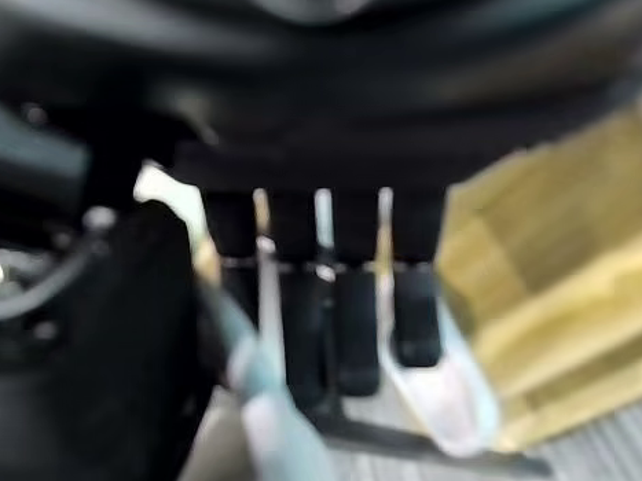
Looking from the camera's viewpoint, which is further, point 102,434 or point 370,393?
point 370,393

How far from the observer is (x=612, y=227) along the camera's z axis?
1.199ft

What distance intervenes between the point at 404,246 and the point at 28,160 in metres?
0.08

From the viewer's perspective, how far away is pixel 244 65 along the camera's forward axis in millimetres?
48

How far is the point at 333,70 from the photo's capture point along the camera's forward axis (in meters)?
0.05

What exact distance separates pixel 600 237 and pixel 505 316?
0.12 m

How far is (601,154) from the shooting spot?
15.70 inches

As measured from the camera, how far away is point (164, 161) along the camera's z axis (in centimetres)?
6.9

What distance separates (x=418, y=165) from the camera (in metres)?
0.07

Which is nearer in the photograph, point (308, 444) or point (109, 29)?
point (109, 29)

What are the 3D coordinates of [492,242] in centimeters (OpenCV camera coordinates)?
(19.6, 0.2, 45.7)

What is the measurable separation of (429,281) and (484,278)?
0.37 metres

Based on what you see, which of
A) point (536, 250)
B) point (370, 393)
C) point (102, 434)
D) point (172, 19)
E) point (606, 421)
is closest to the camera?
point (172, 19)

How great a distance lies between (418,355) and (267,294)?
0.04m

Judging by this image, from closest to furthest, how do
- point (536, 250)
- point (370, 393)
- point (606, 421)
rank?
point (370, 393) → point (536, 250) → point (606, 421)

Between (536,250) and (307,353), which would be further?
(536,250)

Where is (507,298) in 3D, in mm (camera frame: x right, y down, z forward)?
(198, 61, 421)

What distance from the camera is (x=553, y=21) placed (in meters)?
0.04

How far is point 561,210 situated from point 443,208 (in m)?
0.38

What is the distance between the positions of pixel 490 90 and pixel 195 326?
6.5cm

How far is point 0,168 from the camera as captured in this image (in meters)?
0.06

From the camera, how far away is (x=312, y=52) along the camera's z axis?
0.05 meters

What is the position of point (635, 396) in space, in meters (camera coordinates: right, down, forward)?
(0.404, 0.200, 0.493)
